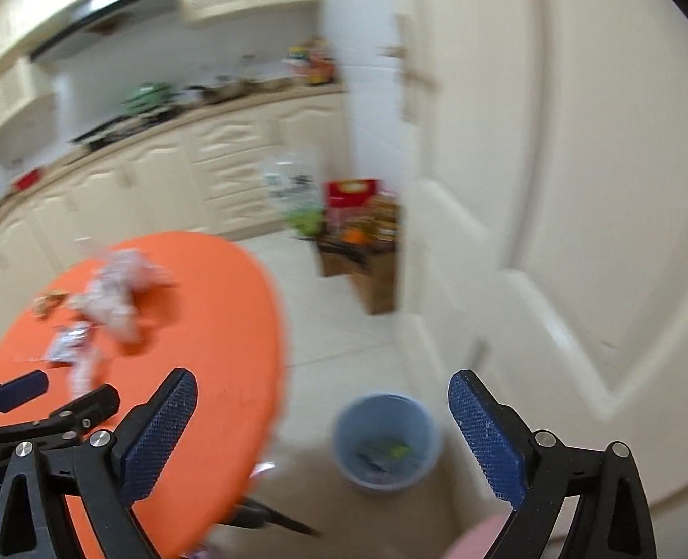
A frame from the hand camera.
Checking: how far is pixel (404, 425) from my camera right now? In inches, please. Format: JSON

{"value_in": 28.9}

Checking: how far is pixel (461, 180) from my camera right now? In inches, please. Format: JSON

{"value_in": 17.8}

Checking: how far is pixel (189, 223) from my camera right now? In inches, please. Format: JSON

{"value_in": 60.0}

Checking: how far is pixel (384, 336) from my camera right now? In inches, please. Format: JSON

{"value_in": 44.4}

Checking: how far is pixel (388, 343) from my camera right now? In inches, please. Format: JSON

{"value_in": 43.5}

Checking: how far is pixel (575, 207) from my camera right now? In inches, please. Format: JSON

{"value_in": 9.6}

How far off is pixel (475, 274) from whoever took this picture? In inches, please. Format: JSON

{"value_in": 18.7}

